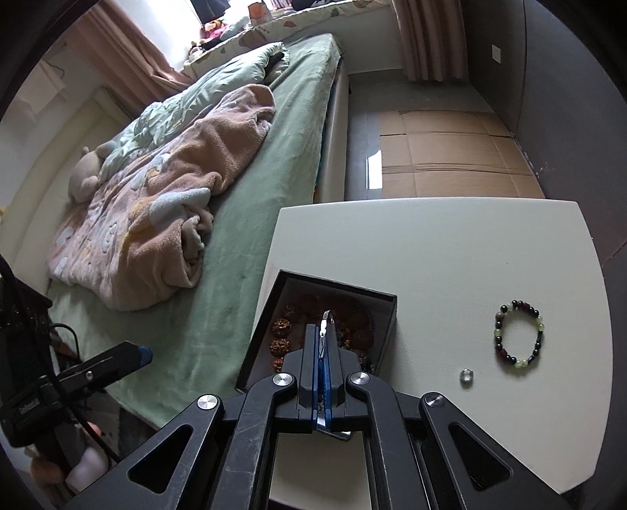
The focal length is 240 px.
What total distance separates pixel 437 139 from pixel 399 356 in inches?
40.47

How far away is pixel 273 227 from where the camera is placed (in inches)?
12.71

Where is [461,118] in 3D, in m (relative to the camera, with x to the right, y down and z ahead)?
(0.720, -0.756, 0.870)

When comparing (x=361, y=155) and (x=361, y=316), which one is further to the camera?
(x=361, y=155)

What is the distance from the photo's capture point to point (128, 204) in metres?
0.398

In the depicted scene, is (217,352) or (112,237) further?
(112,237)

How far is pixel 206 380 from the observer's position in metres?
0.251

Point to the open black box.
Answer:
[385, 334]

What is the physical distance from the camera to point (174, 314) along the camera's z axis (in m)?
0.314

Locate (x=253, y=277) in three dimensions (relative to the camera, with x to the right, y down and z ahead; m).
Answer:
(-0.080, 0.009, 0.297)

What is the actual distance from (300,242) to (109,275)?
0.366 metres

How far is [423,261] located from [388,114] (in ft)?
3.794

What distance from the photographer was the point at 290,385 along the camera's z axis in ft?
0.239

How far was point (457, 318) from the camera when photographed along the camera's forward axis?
197 millimetres

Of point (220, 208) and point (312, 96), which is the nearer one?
point (220, 208)

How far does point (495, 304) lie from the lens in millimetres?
186

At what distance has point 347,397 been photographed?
71 millimetres

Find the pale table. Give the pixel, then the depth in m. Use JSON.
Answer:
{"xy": [451, 251], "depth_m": 0.224}

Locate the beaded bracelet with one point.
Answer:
(519, 334)

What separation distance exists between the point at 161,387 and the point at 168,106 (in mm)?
1115
